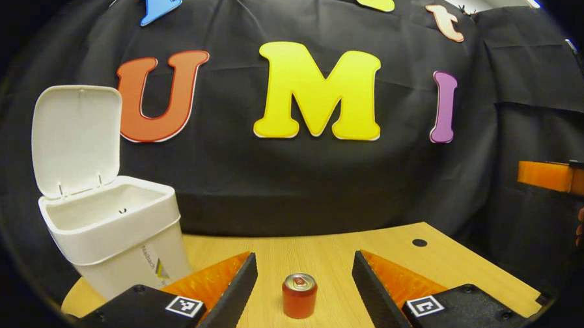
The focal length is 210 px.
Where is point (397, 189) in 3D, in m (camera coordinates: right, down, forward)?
(0.331, 0.088, 0.591)

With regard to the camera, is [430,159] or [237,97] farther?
[430,159]

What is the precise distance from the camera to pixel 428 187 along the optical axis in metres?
0.616

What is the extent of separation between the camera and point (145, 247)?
0.618 feet

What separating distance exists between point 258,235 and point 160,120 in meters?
0.474

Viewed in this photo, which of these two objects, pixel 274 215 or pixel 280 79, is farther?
pixel 274 215

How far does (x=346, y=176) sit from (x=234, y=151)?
0.994 ft

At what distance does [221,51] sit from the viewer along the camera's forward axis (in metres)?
0.475

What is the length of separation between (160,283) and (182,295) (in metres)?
0.209

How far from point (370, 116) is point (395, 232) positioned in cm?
43.9

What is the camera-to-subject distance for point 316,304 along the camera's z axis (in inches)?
12.81

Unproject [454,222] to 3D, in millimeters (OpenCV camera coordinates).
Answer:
(674, 275, 639)

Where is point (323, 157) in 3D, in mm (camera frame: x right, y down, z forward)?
(81, -20, 526)

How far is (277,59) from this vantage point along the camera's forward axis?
0.479 m

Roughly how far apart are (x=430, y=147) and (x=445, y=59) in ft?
1.376

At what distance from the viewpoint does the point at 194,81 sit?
476 mm

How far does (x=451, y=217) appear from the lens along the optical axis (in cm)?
63.4

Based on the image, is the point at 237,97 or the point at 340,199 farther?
the point at 340,199

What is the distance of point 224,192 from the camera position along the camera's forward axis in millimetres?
527

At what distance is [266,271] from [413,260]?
39.9 centimetres

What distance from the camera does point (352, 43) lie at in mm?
495
